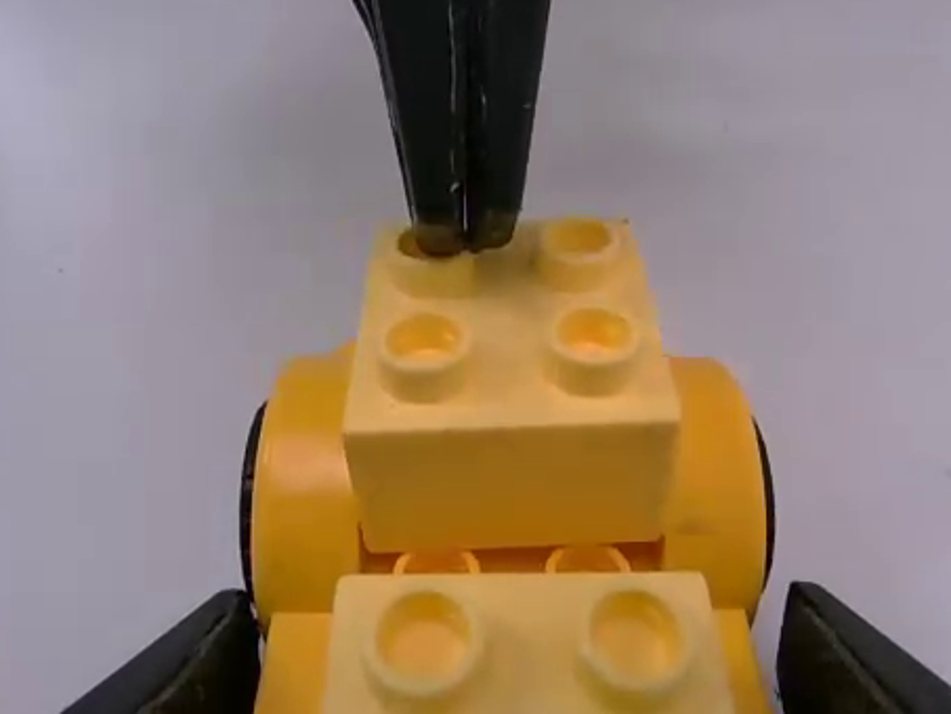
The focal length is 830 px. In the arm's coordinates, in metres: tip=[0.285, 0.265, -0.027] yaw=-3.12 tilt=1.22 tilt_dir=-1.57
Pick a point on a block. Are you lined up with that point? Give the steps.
Block: pixel (511, 460)
Going straight down, the gripper lands at: (522, 634)
Offset right in the picture ≈ -0.003 m
Offset up in the picture ≈ 0.005 m
Picture right, in the arm's axes = (cos(yaw), sin(yaw)) = (cos(-3.12), sin(-3.12)) = (-1.000, -0.022)
Picture up, in the arm's axes = (-sin(yaw), cos(yaw)) = (0.022, -1.000)
Move = offset right × picture right + offset up × picture up = -0.003 × (-1.000, -0.022) + 0.005 × (0.022, -1.000) = (0.003, -0.005) m
Goal = tip + move = (0.285, 0.265) + (0.003, -0.005) = (0.288, 0.260) m
Distance to move = √(0.003² + (-0.005)²) = 0.006 m
Lined up (within 0.02 m)? 0.006 < 0.02, so yes
